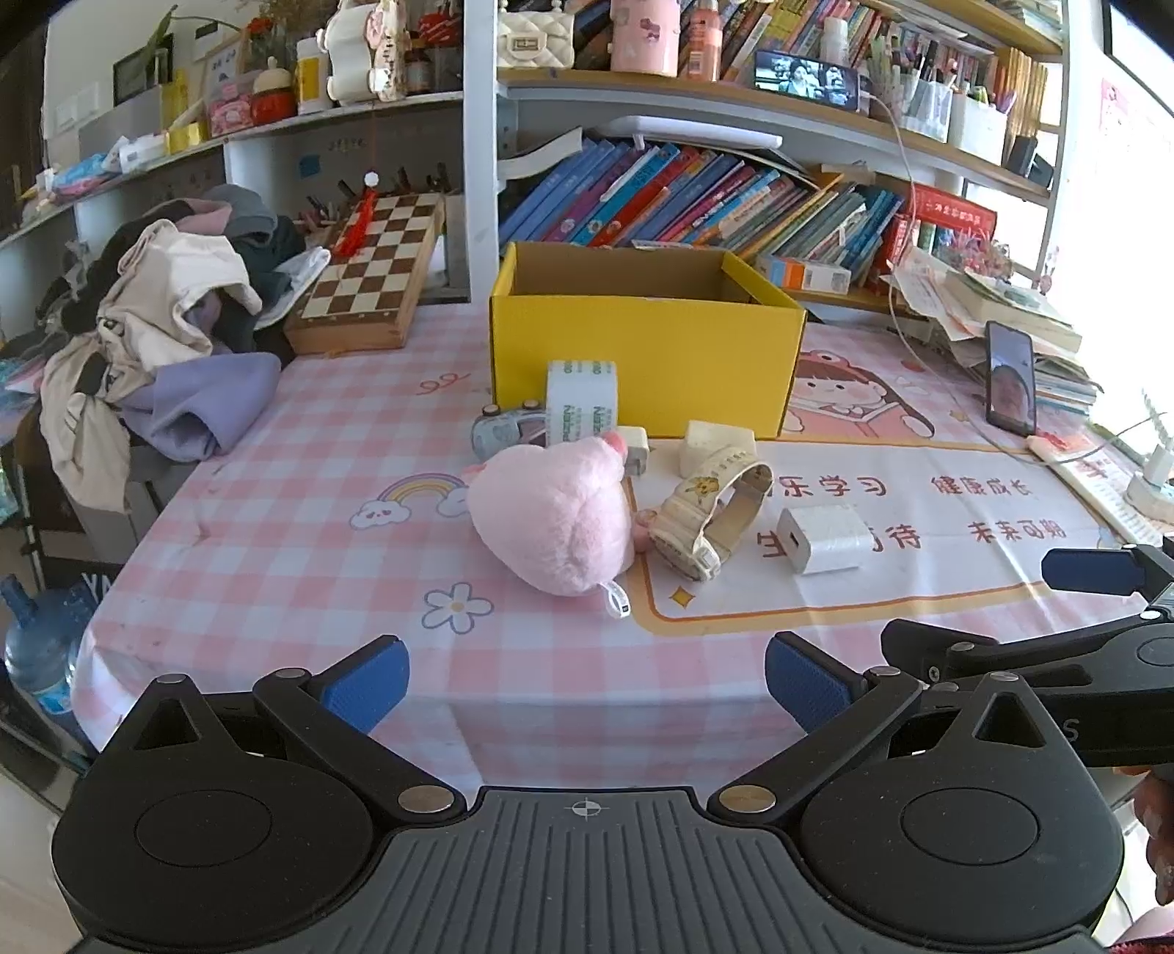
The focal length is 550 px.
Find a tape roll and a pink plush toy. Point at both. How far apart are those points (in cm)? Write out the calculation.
Tape roll: pixel (580, 389), depth: about 33.9 cm
Pink plush toy: pixel (552, 511), depth: about 26.1 cm
Difference across the image: about 7.7 cm
Depth difference = 33.9 - 26.1 = 7.8 cm
Total distance = sqrt(difference across the image^2 + depth difference^2) = sqrt(7.7^2 + 7.8^2) = 11.0 cm
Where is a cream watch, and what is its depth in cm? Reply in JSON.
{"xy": [695, 538], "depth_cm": 27.8}
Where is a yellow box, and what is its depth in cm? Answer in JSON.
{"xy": [703, 339], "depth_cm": 38.6}
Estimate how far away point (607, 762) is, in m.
0.275
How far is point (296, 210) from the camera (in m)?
0.795
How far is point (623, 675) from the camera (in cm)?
26.4
